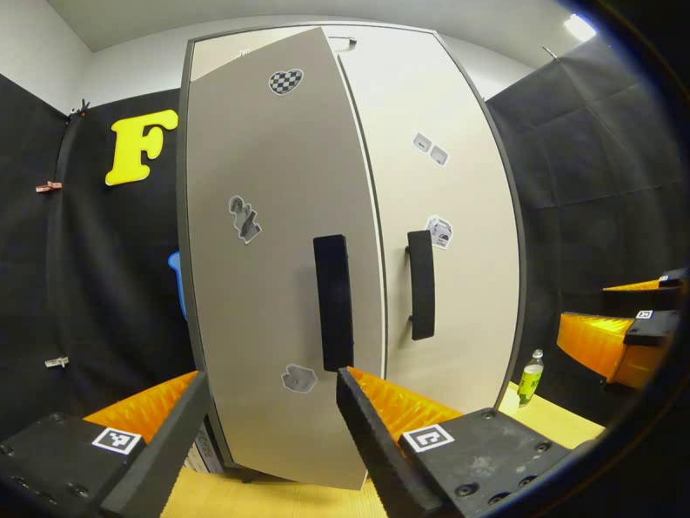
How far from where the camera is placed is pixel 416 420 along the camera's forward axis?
0.305ft

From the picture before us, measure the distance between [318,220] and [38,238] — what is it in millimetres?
980

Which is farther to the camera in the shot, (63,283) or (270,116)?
(63,283)

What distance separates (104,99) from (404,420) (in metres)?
1.410

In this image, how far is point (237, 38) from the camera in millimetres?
355

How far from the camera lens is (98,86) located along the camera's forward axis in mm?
629

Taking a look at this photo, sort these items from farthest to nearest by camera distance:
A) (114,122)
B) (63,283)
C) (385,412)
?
(114,122), (63,283), (385,412)

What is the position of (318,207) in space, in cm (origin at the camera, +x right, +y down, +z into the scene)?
(-2.7, -6.3, 29.6)

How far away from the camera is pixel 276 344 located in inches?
12.27

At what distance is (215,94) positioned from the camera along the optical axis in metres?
0.320

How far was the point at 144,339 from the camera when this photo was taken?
71.3 cm

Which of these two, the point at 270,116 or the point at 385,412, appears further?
the point at 270,116

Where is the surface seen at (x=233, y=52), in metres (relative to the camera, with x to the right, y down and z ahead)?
(-0.176, -0.444, 0.355)

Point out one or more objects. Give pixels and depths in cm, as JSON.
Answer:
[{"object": "black-and-white checkered heart sticker", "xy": [286, 82], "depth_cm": 29.3}]

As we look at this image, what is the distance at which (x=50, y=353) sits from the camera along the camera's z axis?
18.39 inches

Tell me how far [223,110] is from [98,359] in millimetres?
989

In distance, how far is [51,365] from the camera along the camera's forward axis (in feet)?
1.492

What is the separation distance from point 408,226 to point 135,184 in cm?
90.2
